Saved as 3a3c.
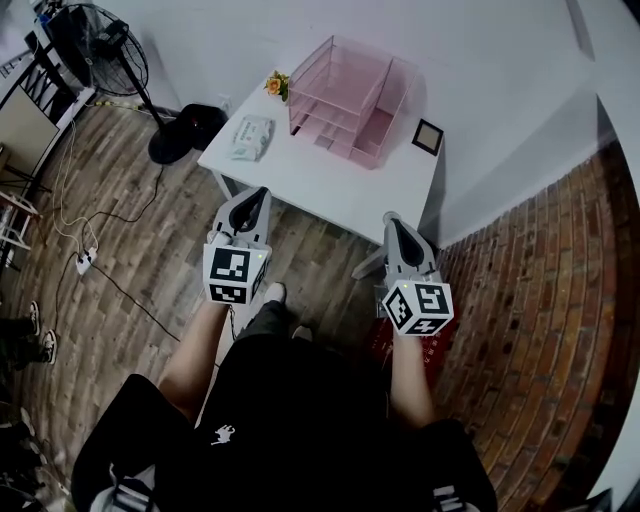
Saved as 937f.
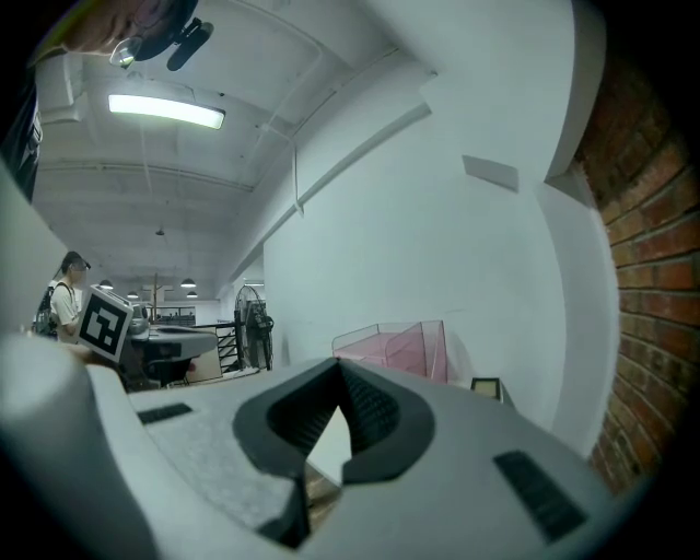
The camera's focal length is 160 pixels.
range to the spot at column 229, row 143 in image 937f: 146 cm
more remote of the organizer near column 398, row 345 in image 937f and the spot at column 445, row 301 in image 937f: The spot at column 445, row 301 in image 937f
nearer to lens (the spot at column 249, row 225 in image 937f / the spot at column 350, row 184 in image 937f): The spot at column 350, row 184 in image 937f
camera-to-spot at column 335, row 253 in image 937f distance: 109 cm
